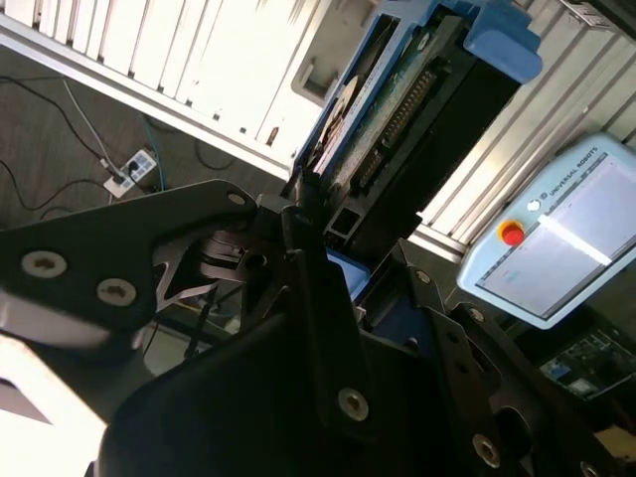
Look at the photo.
the spot at pixel (463, 404) observed depth ... 7.7 centimeters
the spot at pixel (387, 167) range from camera ... 11.8 centimeters
the spot at pixel (293, 288) range from camera ... 9.0 centimeters
the spot at pixel (141, 385) z-depth ... 6.7 centimeters
distance camera to the spot at pixel (227, 98) ... 53.1 centimeters
